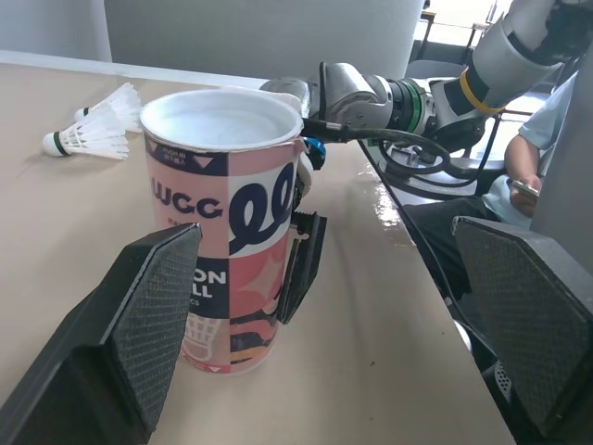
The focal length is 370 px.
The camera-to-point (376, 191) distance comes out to 16.7 inches.
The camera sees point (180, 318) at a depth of 3.3 inches.
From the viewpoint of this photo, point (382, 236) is 13.7 inches away.
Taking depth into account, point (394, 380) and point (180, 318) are 6.9 inches apart.
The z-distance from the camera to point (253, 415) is 7.5 inches.
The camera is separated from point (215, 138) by 6.1 inches.
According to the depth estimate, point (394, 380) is 8.6 inches from the camera.
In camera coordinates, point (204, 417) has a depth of 7.4 inches.
